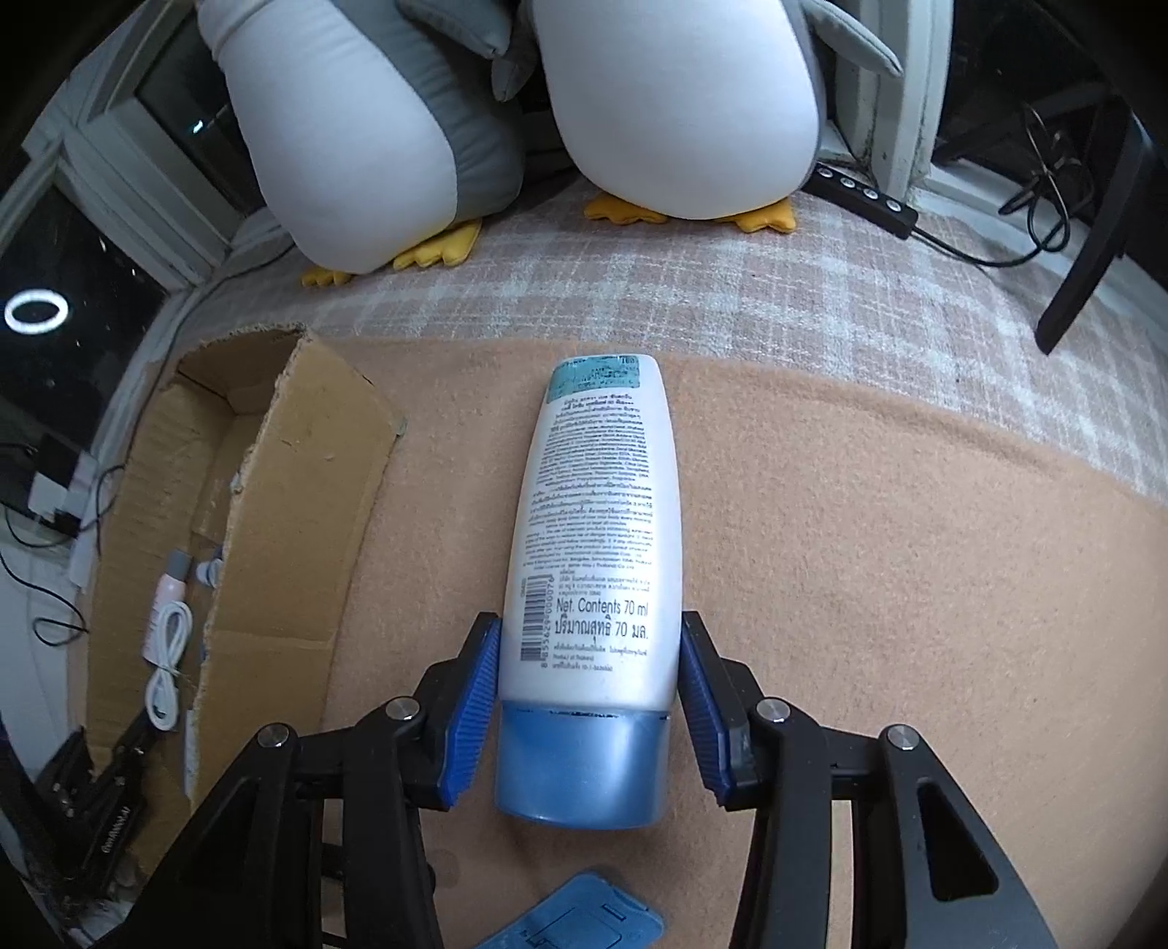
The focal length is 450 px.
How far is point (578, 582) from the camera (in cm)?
10.4
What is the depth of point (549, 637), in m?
0.101
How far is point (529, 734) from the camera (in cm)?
9.2
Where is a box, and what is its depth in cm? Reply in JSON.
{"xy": [261, 452], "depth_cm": 10.8}
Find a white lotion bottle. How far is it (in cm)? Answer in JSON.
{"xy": [593, 578], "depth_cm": 10.4}
